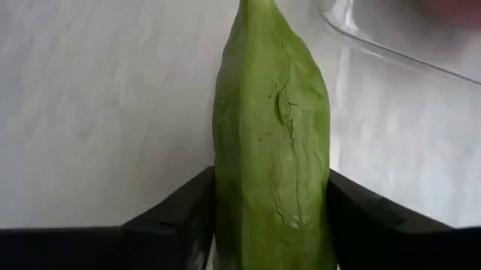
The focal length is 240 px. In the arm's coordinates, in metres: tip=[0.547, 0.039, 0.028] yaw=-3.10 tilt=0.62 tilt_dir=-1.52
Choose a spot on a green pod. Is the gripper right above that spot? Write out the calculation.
Green pod: pixel (272, 150)
Going straight down, the gripper lands at: (264, 177)
Gap right in the picture ≈ 0.000 m
Gap up in the picture ≈ 0.005 m
Picture right, in the arm's axes = (cos(yaw), sin(yaw)) = (cos(-3.10), sin(-3.10)) = (-0.999, -0.042)
Picture up, in the arm's axes = (-sin(yaw), cos(yaw)) = (0.042, -0.999)
Move = gap right · picture right + gap up · picture up = 0.000 · (-0.999, -0.042) + 0.005 · (0.042, -0.999) = (0.000, -0.005) m
Target = tip + move = (0.547, 0.039) + (0.000, -0.005) = (0.547, 0.034) m
Length of the move = √(0.000² + (-0.005)²) = 0.005 m
Lined up (within 0.02 m)? 0.005 < 0.02, so yes
